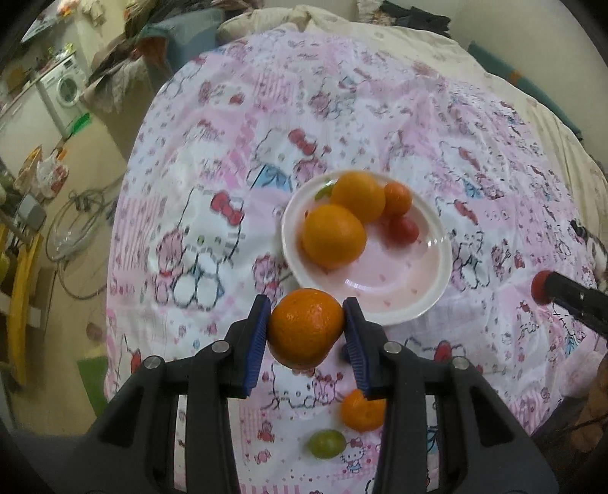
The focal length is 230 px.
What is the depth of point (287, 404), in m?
0.17
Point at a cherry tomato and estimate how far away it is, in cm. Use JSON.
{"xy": [402, 229], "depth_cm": 25.3}
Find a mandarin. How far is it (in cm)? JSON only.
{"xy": [305, 328], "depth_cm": 9.8}
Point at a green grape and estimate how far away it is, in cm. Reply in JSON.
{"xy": [326, 442], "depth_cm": 14.1}
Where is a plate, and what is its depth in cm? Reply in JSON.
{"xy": [399, 304], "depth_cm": 21.9}
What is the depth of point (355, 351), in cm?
8.5
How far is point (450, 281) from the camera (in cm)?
23.6
